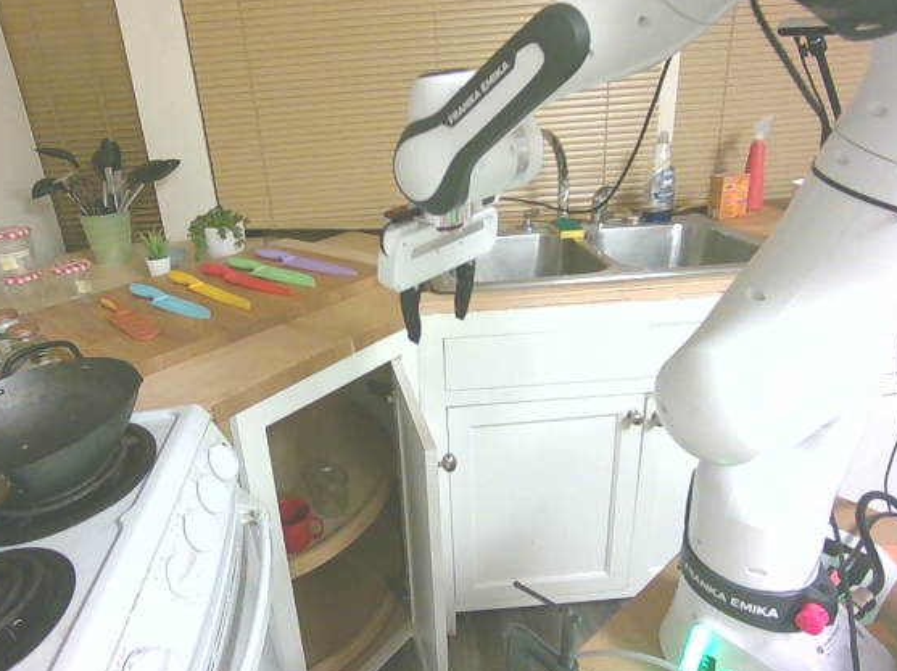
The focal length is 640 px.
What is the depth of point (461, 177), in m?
0.64
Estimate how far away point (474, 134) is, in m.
0.61
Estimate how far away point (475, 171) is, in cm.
65.1
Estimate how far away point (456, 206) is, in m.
0.68
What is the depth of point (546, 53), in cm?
53.7
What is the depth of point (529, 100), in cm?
56.3
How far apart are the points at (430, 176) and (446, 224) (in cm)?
16.3
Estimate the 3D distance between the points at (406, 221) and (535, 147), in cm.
18.2
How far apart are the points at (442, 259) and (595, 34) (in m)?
0.38
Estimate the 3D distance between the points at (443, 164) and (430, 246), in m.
0.20
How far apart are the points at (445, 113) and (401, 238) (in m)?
0.20
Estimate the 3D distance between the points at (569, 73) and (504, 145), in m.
0.15
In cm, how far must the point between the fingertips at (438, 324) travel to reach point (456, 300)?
4.6
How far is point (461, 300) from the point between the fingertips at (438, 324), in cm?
4.9
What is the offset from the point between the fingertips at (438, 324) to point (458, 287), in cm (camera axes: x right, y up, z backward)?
2.8, 5.4, 0.1
